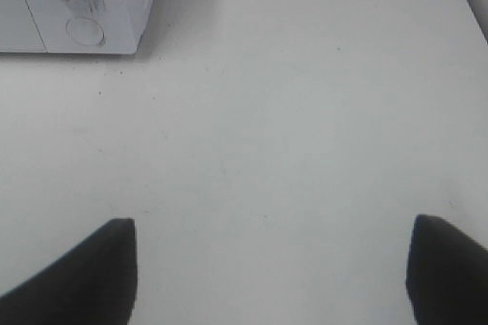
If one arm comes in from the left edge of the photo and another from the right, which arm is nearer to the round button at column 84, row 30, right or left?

left

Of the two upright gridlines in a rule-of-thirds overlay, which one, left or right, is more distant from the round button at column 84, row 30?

right

